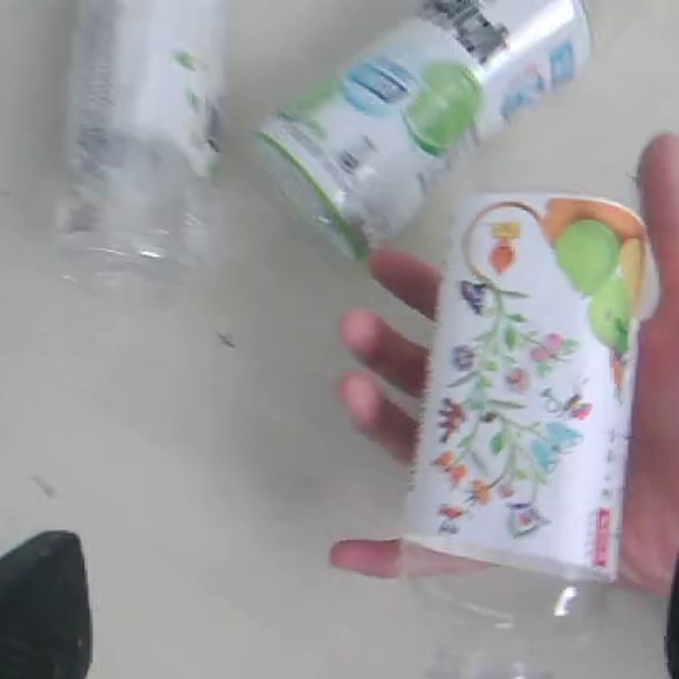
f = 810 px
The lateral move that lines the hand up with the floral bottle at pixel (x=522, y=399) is 0.04 m right.
